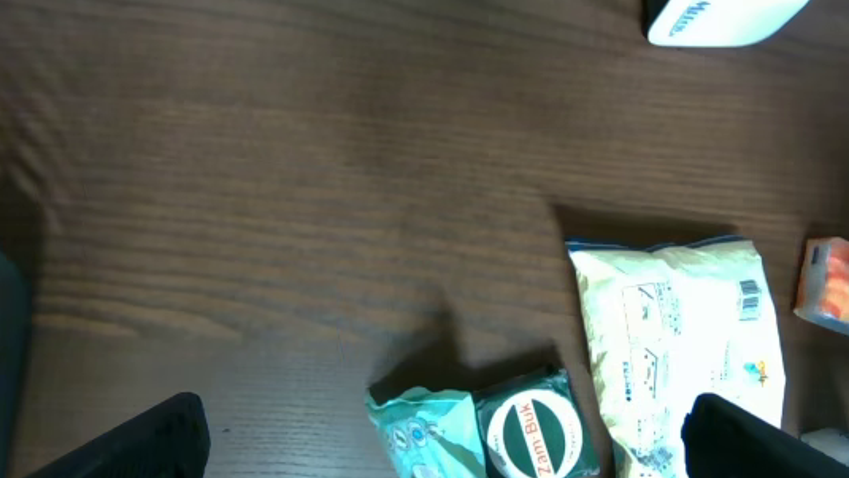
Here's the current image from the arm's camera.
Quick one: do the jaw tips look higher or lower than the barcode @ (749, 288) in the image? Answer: Lower
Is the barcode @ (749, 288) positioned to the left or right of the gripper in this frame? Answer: Right
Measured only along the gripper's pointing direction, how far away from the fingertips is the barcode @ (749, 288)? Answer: 18.2cm
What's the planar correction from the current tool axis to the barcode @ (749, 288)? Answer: 17.7cm right, then 8.1cm down
